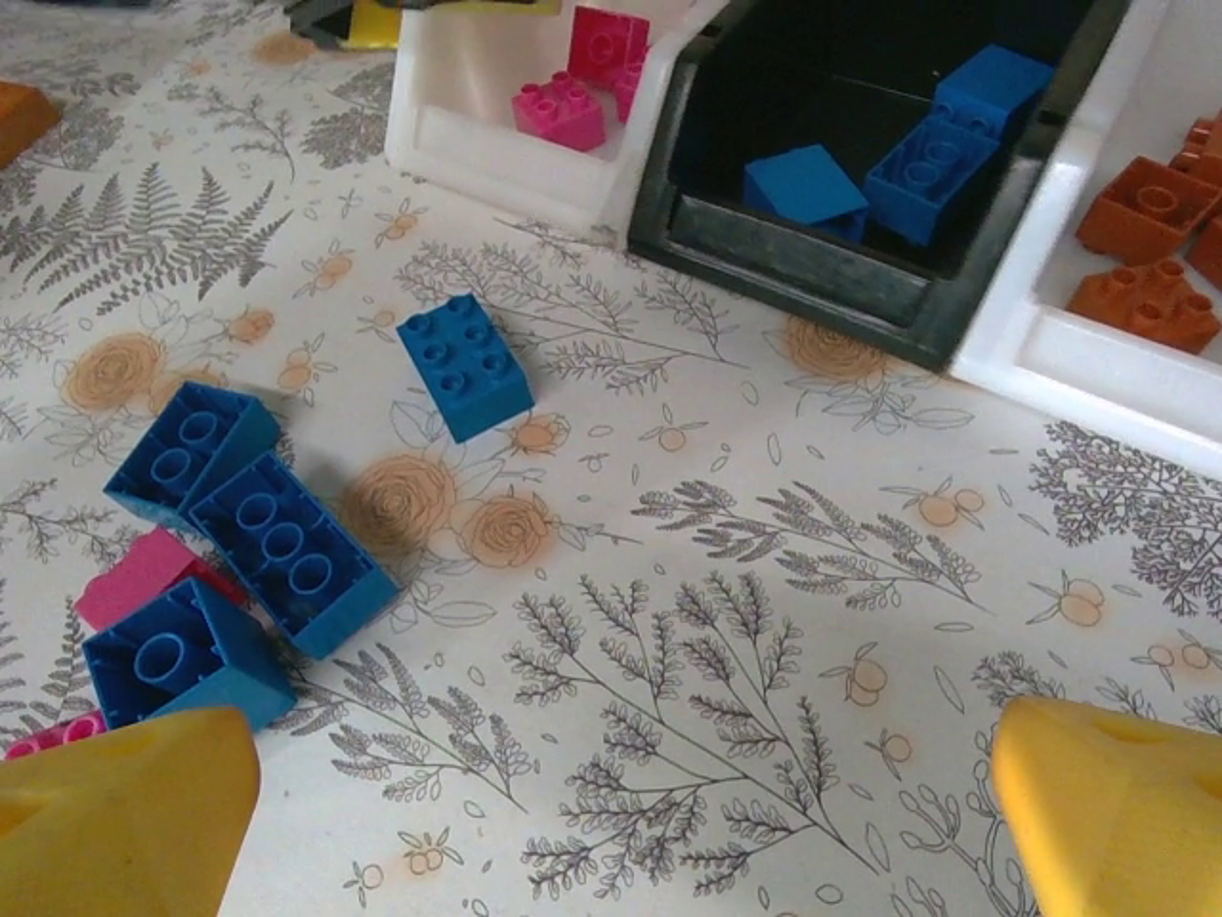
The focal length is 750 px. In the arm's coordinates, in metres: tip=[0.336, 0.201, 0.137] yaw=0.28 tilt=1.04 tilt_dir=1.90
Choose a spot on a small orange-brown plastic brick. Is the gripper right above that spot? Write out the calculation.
Small orange-brown plastic brick: pixel (1152, 209)
Spot straight below the gripper: (668, 857)
Offset right in the picture ≈ 0.188 m
Offset up in the picture ≈ 0.198 m
Picture right, in the arm's axes = (cos(yaw), sin(yaw)) = (cos(0.28), sin(0.28)) = (0.961, 0.276)
Picture up, in the arm's axes = (-sin(yaw), cos(yaw)) = (-0.276, 0.961)
Move = offset right * picture right + offset up * picture up = 0.188 * (0.961, 0.276) + 0.198 * (-0.276, 0.961) = (0.126, 0.242) m
New position = tip + move = (0.336, 0.201) + (0.126, 0.242) = (0.462, 0.443) m
Distance to move = sqrt(0.126^2 + 0.242^2) = 0.273 m
Lined up (within 0.02 m)? 0.273 >= 0.02, so no
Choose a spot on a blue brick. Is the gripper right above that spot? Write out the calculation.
Blue brick: pixel (210, 430)
Spot straight below the gripper: (668, 857)
Offset right in the picture ≈ -0.153 m
Offset up in the picture ≈ 0.135 m
Picture right, in the arm's axes = (cos(yaw), sin(yaw)) = (cos(0.28), sin(0.28)) = (0.961, 0.276)
Picture up, in the arm's axes = (-sin(yaw), cos(yaw)) = (-0.276, 0.961)
Move = offset right * picture right + offset up * picture up = -0.153 * (0.961, 0.276) + 0.135 * (-0.276, 0.961) = (-0.184, 0.088) m
New position = tip + move = (0.336, 0.201) + (-0.184, 0.088) = (0.152, 0.289) m
Distance to move = sqrt((-0.184)^2 + 0.088^2) = 0.204 m
Lined up (within 0.02 m)? 0.204 >= 0.02, so no
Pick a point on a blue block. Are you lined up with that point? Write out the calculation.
Blue block: pixel (472, 377)
Spot straight below the gripper: (668, 857)
Offset right in the picture ≈ -0.058 m
Offset up in the picture ≈ 0.148 m
Picture right, in the arm's axes = (cos(yaw), sin(yaw)) = (cos(0.28), sin(0.28)) = (0.961, 0.276)
Picture up, in the arm's axes = (-sin(yaw), cos(yaw)) = (-0.276, 0.961)
Move = offset right * picture right + offset up * picture up = -0.058 * (0.961, 0.276) + 0.148 * (-0.276, 0.961) = (-0.097, 0.126) m
New position = tip + move = (0.336, 0.201) + (-0.097, 0.126) = (0.239, 0.327) m
Distance to move = sqrt((-0.097)^2 + 0.126^2) = 0.159 m
Lined up (within 0.02 m)? 0.159 >= 0.02, so no
